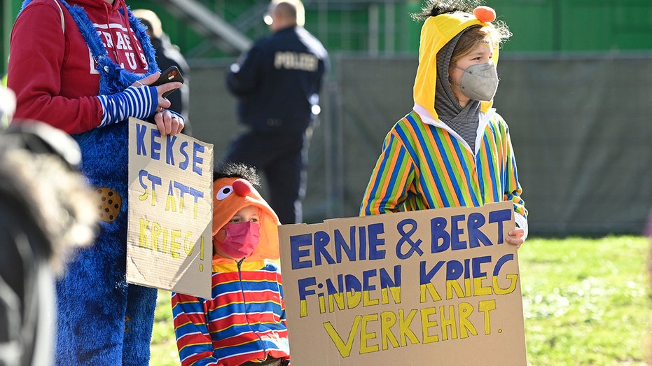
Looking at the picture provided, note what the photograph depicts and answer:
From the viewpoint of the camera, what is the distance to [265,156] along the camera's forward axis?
15336mm

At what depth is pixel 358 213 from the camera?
70.4ft

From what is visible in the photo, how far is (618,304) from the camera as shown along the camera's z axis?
13227 mm

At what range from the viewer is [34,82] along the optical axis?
5.63 meters

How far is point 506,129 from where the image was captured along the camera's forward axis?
754cm

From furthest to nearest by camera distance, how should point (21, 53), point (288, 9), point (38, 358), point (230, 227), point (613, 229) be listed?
point (613, 229) > point (288, 9) > point (230, 227) > point (21, 53) > point (38, 358)

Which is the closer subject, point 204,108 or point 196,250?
point 196,250

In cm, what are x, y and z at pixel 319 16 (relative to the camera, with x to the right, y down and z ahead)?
(-12, -315, 3578)

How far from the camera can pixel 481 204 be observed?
713cm

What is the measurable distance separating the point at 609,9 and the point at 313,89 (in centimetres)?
2033

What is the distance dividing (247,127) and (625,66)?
6.89m

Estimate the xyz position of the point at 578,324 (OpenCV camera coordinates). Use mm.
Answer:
(1615, 904, 12094)

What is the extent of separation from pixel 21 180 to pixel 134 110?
2.65 meters

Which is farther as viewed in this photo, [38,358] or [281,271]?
[281,271]

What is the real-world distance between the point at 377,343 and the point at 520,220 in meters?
0.93

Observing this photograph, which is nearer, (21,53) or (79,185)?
(79,185)

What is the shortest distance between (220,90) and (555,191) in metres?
4.04

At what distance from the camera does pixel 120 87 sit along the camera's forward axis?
5949 mm

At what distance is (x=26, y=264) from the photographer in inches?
130

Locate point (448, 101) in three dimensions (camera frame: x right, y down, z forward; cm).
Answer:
(48, -32, 735)

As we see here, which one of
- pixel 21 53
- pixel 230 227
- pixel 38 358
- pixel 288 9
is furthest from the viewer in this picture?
pixel 288 9

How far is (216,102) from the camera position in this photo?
2206 cm

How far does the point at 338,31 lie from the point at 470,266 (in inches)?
1166
